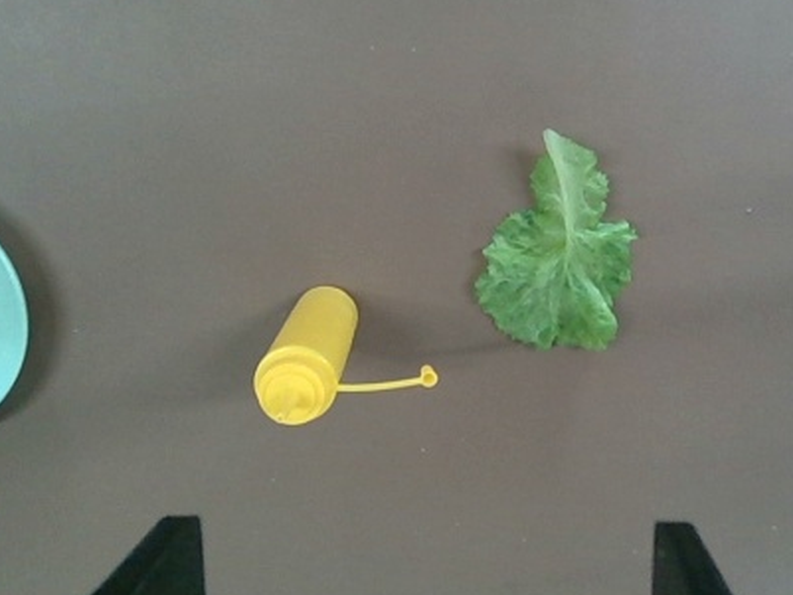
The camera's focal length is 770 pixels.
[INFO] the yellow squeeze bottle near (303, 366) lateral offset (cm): left by 8.9
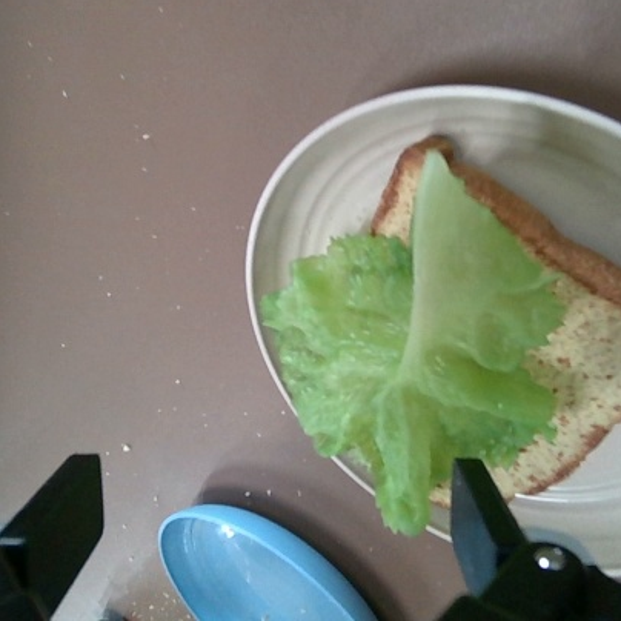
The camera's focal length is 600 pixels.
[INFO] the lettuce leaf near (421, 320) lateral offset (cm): right by 4.0
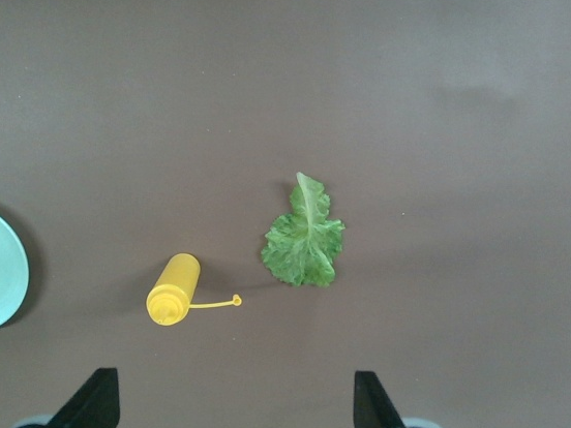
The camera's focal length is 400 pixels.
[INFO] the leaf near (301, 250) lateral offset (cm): right by 6.5
